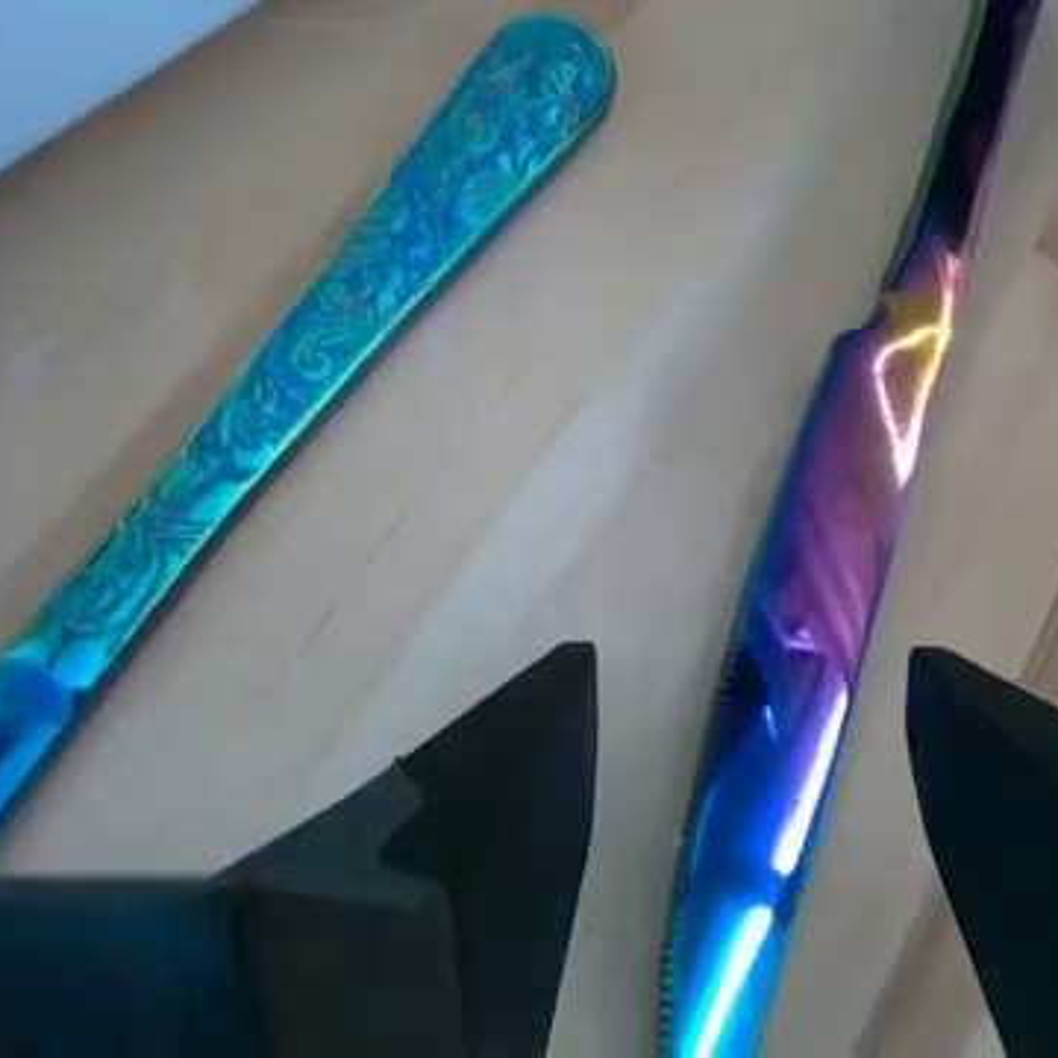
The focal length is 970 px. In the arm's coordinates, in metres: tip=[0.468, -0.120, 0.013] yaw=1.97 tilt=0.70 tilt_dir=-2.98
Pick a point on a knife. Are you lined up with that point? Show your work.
Knife: at (821, 568)
Going straight down, the gripper lands at: (732, 711)
Gap right in the image: about 0.013 m
Gap up in the image: about 0.020 m
Image right, in the arm's axes = (cos(yaw), sin(yaw)) = (cos(1.97), sin(1.97)) = (-0.389, 0.921)
Image up, in the arm's axes = (-sin(yaw), cos(yaw)) = (-0.921, -0.389)
Move = gap right * image right + gap up * image up = 0.013 * (-0.389, 0.921) + 0.020 * (-0.921, -0.389) = (-0.023, 0.004) m
Goal = tip + move = (0.468, -0.120) + (-0.023, 0.004) = (0.445, -0.116) m
Length of the move = sqrt((-0.023)^2 + 0.004^2) = 0.023 m
Lined up (within 0.02 m)? 0.023 >= 0.02, so no
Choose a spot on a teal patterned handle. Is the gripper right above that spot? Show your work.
Teal patterned handle: at (527, 104)
Going straight down, the gripper lands at: (732, 711)
Gap right in the image: about -0.031 m
Gap up in the image: about 0.089 m
Image right, in the arm's axes = (cos(yaw), sin(yaw)) = (cos(1.97), sin(1.97)) = (-0.389, 0.921)
Image up, in the arm's axes = (-sin(yaw), cos(yaw)) = (-0.921, -0.389)
Move = gap right * image right + gap up * image up = -0.031 * (-0.389, 0.921) + 0.089 * (-0.921, -0.389) = (-0.070, -0.063) m
Goal = tip + move = (0.468, -0.120) + (-0.070, -0.063) = (0.398, -0.183) m
Length of the move = sqrt((-0.070)^2 + (-0.063)^2) = 0.094 m
Lined up (within 0.02 m)? 0.094 >= 0.02, so no
